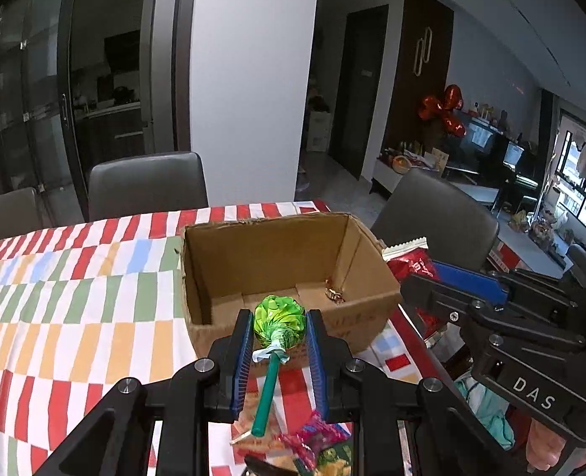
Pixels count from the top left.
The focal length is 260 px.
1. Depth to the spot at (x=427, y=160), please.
2327 millimetres
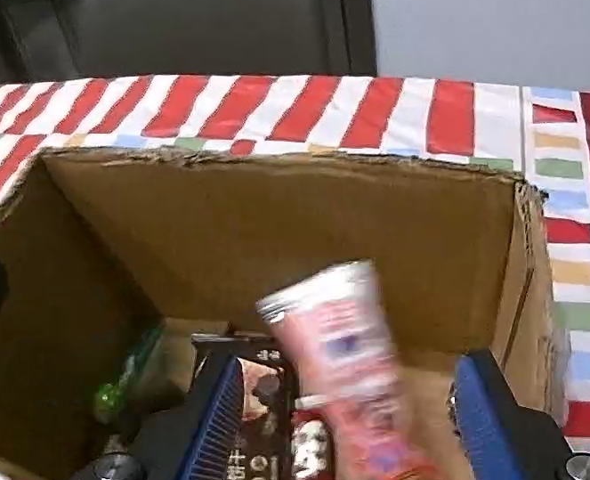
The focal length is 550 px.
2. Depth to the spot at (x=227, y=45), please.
658 millimetres
